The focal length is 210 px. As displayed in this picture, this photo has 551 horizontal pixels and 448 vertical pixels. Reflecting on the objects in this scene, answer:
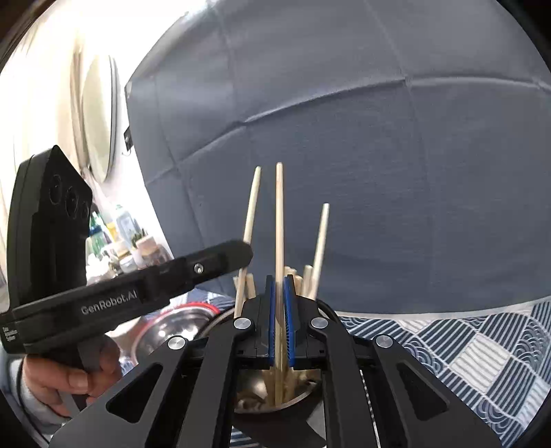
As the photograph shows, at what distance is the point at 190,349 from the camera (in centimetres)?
6.7

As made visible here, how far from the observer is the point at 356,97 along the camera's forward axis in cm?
18.0

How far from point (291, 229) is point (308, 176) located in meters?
0.08

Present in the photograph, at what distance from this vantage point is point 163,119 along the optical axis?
0.34m

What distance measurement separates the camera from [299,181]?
10.21 inches

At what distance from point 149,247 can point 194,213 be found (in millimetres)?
237

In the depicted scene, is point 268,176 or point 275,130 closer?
point 275,130

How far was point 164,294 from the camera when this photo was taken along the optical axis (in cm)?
8.2

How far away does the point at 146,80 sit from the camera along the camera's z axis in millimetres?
328

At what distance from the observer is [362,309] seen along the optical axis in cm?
29.5

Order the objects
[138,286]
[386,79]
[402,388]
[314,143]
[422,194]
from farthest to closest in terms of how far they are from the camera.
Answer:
1. [314,143]
2. [422,194]
3. [386,79]
4. [138,286]
5. [402,388]

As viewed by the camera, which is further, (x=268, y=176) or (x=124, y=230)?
(x=124, y=230)

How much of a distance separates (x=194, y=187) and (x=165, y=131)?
0.14 metres

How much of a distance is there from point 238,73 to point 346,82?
148 millimetres

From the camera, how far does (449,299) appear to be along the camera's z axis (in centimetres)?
21.0

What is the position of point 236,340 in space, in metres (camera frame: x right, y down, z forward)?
(-0.014, 0.042, 0.071)

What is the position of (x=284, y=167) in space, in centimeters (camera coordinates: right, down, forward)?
(1.2, -7.9, 26.1)

